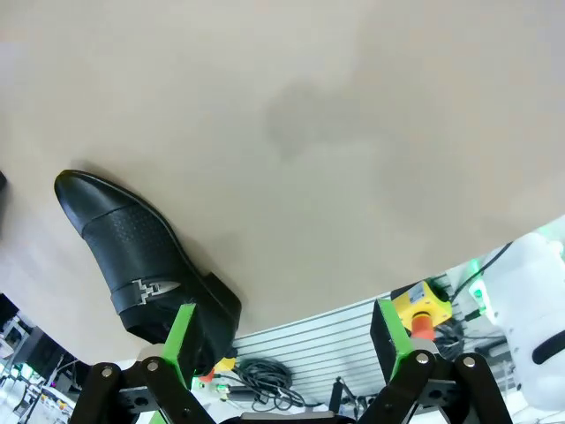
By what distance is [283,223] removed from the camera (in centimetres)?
30.4

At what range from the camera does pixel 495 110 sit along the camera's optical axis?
20.3 centimetres

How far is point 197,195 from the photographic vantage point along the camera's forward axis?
0.302 metres

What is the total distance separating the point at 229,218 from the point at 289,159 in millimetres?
89

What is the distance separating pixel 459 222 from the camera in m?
0.269

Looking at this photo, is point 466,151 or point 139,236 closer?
point 466,151

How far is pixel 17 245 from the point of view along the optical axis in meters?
0.434

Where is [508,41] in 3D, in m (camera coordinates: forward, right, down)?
(0.169, 0.168, -0.131)

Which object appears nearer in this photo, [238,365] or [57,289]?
[57,289]

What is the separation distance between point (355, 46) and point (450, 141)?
0.106 m

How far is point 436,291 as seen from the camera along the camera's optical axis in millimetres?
493

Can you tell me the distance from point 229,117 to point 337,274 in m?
0.192

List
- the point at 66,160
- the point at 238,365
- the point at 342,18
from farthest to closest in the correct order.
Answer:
the point at 238,365
the point at 66,160
the point at 342,18

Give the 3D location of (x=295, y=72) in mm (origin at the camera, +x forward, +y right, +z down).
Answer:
(220, 10, -107)

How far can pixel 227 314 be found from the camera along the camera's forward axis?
1.125 feet

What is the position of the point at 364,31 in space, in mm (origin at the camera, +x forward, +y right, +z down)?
(193, 57, -130)

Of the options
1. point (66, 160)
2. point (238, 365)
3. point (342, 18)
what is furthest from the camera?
point (238, 365)

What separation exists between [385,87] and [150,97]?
191mm

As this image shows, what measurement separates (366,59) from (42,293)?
68.2cm

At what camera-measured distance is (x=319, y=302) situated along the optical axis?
14.32 inches

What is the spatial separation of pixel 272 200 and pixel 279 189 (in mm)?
15

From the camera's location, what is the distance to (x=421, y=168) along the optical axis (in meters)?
0.246

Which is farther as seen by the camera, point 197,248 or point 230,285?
point 230,285
